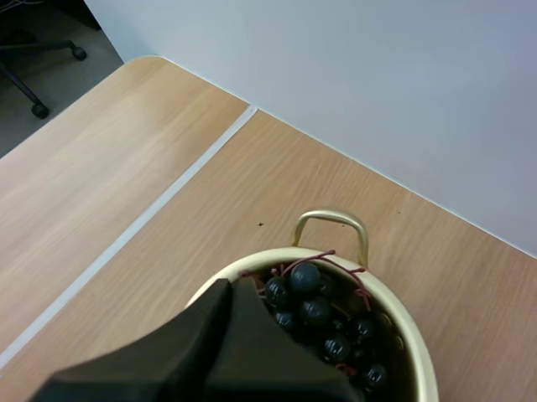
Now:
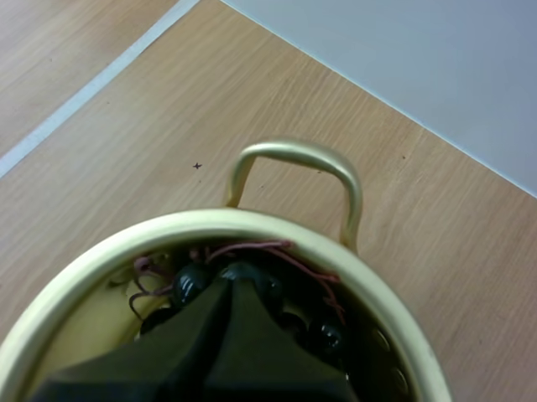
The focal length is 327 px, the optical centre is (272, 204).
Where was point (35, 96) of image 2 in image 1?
[151, 183]
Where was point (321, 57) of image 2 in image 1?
[339, 148]
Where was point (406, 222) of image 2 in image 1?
[404, 256]
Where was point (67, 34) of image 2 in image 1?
[169, 141]
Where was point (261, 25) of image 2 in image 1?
[297, 128]
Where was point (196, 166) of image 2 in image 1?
[260, 224]
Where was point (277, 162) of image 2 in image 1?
[313, 220]
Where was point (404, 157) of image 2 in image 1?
[399, 213]
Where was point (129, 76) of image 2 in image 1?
[211, 167]
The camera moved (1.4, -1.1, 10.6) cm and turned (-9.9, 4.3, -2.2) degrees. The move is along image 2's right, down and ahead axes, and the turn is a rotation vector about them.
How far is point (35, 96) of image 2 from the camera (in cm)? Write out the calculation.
Same point in image 1: (151, 183)
Lens distortion: small
With the camera's turn undone = (151, 183) rotated by (9.9, -4.3, 2.2) degrees = (120, 118)
Parallax in x = 120 - 35 = 85 px
Pixels from centre = 120 - 272 = -152 px
Depth = (focal length * move right - pixels from centre * move ahead) / parallax = (327 * 1.4 - (-152) * 10.6) / 85 = (457.8 - (-1611.2)) / 85 = 2069 / 85 = 24.3 cm
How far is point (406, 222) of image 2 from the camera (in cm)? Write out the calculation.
Same point in image 1: (404, 256)
Lens distortion: small
With the camera's turn undone = (404, 256) rotated by (9.9, -4.3, 2.2) degrees = (374, 203)
Parallax in x = 374 - 406 = -32 px
Pixels from centre = 374 - 272 = 102 px
Depth = (focal length * move right - pixels from centre * move ahead) / parallax = (327 * 1.4 - 102 * 10.6) / (-32) = (457.8 - 1081.2) / (-32) = -623.4 / (-32) = 19.5 cm
